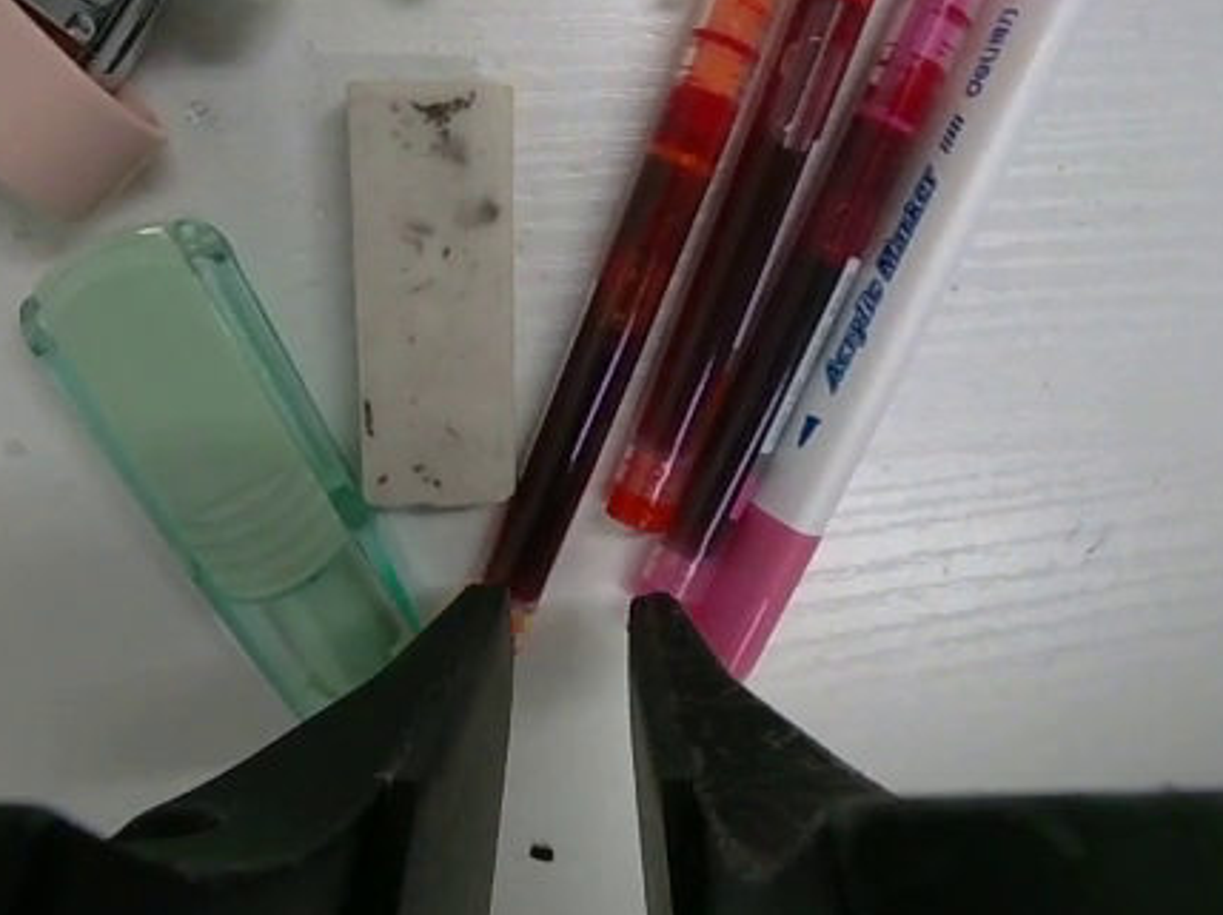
Question: Measure the grey eraser located at (426, 143) for me, longest side. Use metres.
Answer: Roughly 0.054 m.

Question: Hey, how wide's the grey eraser located at (426, 143)? Use metres.
Answer: Roughly 0.019 m.

Question: What depth would a depth sensor at the camera report for the grey eraser located at (426, 143)? Use metres.
Answer: Roughly 0.137 m.

